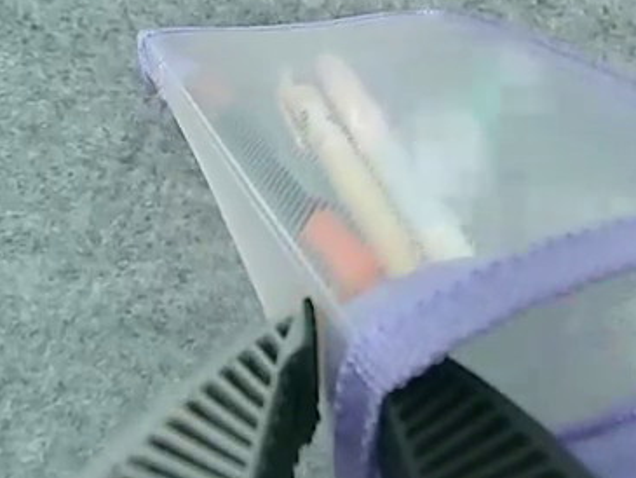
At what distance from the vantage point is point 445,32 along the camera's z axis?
0.29m

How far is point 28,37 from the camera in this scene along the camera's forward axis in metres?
0.28

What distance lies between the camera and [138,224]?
273 mm

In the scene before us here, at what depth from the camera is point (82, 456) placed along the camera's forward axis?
0.26m

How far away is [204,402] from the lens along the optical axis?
0.11 m

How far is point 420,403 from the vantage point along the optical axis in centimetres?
10.8

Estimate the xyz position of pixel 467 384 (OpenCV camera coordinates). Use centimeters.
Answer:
(2.1, 2.0, 11.0)

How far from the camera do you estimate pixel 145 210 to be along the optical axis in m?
0.28

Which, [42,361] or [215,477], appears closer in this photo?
[215,477]

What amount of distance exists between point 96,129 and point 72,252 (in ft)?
0.14

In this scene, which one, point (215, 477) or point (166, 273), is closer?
point (215, 477)

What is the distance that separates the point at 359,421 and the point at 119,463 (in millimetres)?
33

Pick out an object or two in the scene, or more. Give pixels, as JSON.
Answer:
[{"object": "pouch", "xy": [563, 164]}]

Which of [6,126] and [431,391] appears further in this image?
[6,126]

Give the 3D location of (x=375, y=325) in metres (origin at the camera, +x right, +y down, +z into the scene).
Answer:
(0.008, 0.012, 0.110)

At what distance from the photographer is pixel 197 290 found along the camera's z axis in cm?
27.2

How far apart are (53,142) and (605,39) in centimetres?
22.2

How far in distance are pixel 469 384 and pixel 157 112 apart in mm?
200
